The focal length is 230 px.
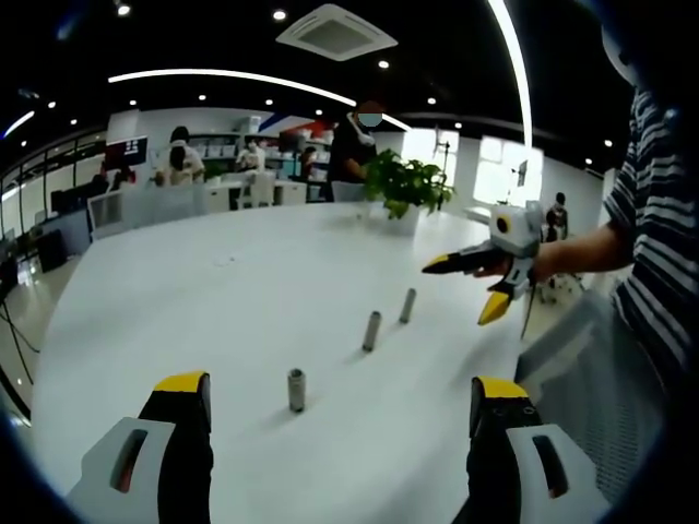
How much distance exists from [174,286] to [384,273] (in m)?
0.46

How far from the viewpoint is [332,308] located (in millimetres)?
377

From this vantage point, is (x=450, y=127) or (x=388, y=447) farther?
(x=450, y=127)

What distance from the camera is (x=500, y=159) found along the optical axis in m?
3.71

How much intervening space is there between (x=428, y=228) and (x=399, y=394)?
0.99 meters

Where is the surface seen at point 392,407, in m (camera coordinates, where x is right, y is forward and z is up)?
(0.049, 0.211, -0.145)

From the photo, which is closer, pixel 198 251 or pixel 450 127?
pixel 198 251

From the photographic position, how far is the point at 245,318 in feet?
1.06

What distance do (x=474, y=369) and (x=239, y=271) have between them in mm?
469

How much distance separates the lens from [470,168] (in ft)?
13.83

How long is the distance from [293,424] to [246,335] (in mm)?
148

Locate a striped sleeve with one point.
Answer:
(624, 194)

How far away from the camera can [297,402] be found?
19.3 cm

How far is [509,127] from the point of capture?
10.111ft

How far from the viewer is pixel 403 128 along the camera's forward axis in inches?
195.22

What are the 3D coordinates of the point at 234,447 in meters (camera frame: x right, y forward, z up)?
(-0.100, 0.144, -0.157)

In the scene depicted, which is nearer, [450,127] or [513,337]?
[513,337]

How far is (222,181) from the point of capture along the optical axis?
9.808 feet
